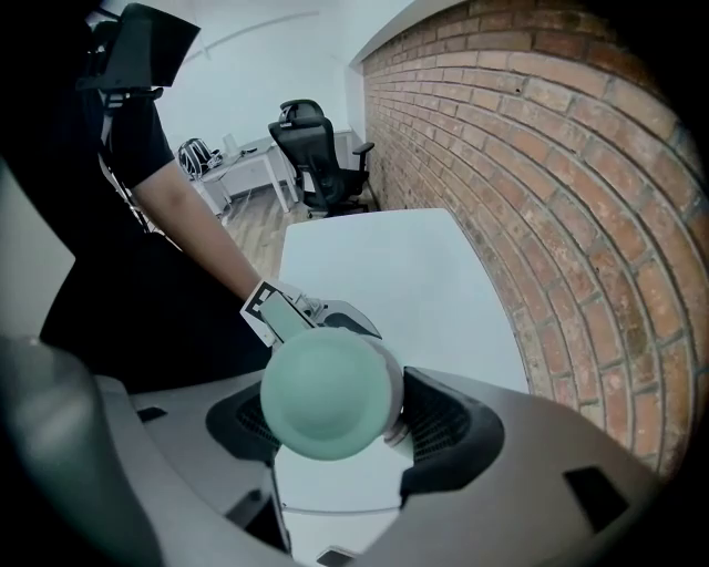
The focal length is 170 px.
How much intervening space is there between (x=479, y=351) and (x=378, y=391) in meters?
0.39

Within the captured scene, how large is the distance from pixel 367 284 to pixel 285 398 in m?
0.37

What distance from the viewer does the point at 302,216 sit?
5.790ft

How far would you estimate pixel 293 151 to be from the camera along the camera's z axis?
927 millimetres

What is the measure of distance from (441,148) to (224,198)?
2872mm

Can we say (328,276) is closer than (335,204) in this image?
Yes

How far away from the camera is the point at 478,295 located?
0.38 m

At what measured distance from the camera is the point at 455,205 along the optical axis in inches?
19.49

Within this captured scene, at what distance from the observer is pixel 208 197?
1.70 metres

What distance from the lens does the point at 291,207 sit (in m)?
1.88

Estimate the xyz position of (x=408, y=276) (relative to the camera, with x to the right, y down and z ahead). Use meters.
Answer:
(0.153, -0.029, 0.424)

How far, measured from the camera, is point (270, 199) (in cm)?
204.2

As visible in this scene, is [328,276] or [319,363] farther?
[328,276]

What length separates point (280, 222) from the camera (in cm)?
175.8

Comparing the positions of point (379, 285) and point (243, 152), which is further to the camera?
point (243, 152)

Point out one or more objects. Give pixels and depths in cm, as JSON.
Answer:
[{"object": "black office chair", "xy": [322, 150], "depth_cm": 85.7}]

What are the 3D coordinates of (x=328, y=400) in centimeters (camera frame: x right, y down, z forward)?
(-0.9, 4.7, 6.2)

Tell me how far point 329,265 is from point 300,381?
1.344ft
